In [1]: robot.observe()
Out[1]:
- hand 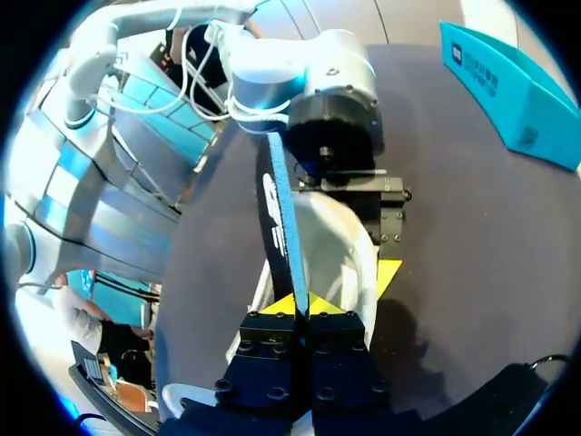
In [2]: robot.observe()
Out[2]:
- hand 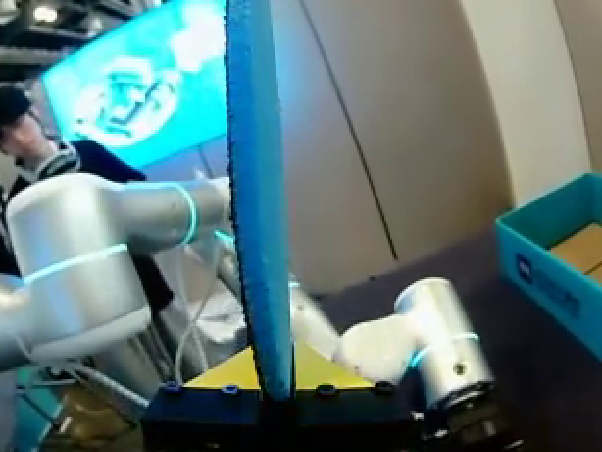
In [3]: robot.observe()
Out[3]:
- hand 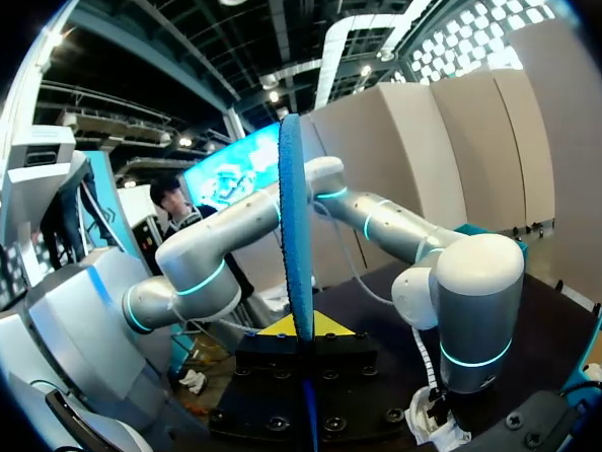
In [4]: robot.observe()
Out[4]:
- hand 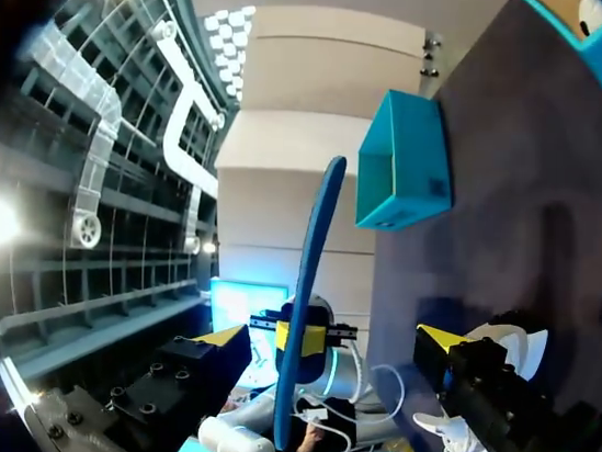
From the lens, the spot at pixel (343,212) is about 190cm away.
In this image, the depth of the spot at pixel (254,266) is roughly 207cm.
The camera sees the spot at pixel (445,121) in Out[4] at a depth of 44cm.
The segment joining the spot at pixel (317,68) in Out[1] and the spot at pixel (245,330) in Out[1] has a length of 26cm.
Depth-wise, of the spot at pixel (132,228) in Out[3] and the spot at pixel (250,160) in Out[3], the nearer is the spot at pixel (250,160) in Out[3].
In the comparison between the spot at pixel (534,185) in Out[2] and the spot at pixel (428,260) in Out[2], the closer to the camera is the spot at pixel (428,260) in Out[2].
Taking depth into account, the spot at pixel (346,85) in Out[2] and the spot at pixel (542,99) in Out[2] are 101cm apart.
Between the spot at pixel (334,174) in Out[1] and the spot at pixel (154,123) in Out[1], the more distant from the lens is the spot at pixel (154,123) in Out[1].
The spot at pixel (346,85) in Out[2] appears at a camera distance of 189cm.
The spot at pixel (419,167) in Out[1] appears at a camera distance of 21cm.
